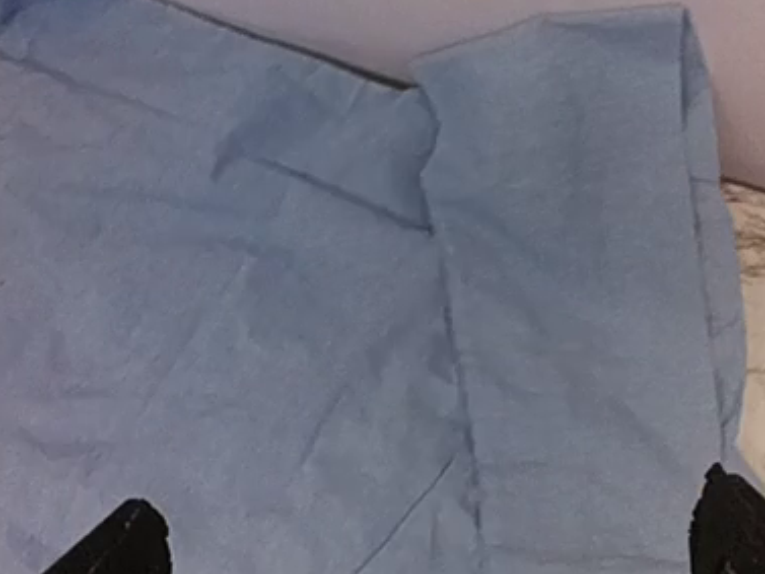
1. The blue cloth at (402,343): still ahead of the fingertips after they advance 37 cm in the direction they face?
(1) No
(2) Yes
(1) No
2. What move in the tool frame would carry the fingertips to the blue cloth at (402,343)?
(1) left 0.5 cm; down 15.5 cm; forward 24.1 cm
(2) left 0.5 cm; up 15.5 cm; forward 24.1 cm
(1) left 0.5 cm; down 15.5 cm; forward 24.1 cm
